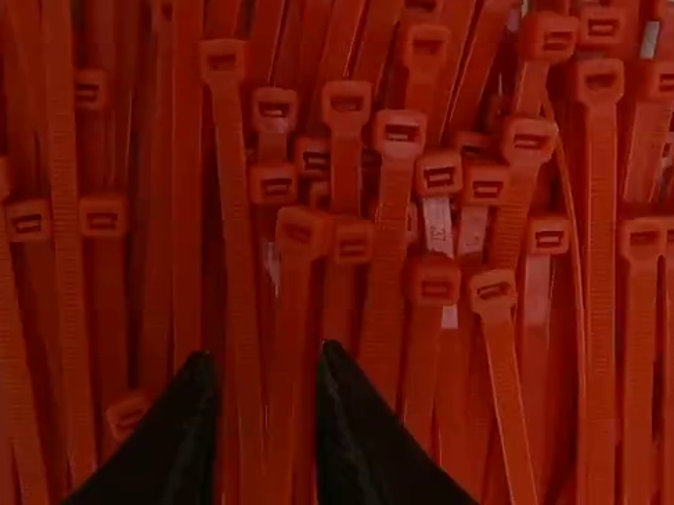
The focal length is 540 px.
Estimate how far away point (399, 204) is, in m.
0.100
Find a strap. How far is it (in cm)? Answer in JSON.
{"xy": [399, 130], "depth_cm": 10.1}
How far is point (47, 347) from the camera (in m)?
0.112
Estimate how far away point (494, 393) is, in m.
0.110
